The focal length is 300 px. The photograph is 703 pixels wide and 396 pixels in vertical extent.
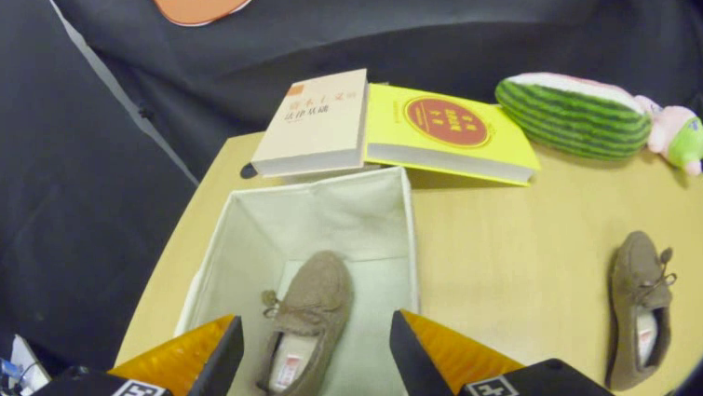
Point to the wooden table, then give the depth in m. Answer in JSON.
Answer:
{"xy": [509, 252], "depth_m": 0.360}

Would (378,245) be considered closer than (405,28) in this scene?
Yes

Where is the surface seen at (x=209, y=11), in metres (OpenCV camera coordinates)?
(-0.319, -0.520, 0.541)

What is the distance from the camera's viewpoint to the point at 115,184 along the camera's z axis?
70.3 cm

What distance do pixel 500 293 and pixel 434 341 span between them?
260mm

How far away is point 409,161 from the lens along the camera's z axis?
413 mm

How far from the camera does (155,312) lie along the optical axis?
40.5 cm

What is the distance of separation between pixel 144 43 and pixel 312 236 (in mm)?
783

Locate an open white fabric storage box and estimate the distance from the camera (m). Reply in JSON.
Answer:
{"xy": [392, 232], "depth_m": 0.342}

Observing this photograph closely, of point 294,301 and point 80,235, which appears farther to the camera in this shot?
point 80,235

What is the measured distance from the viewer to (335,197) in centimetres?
29.8

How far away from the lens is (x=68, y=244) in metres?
0.569

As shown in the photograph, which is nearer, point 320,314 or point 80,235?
point 320,314

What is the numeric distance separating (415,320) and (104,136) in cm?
95.4

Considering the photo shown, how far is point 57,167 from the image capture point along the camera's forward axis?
540 millimetres

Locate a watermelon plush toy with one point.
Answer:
(578, 116)

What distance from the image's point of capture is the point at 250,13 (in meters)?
0.549

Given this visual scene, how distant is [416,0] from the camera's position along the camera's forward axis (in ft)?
1.644

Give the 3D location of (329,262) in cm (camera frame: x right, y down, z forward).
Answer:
(-2.7, 9.1, 36.9)

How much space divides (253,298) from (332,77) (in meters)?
0.513
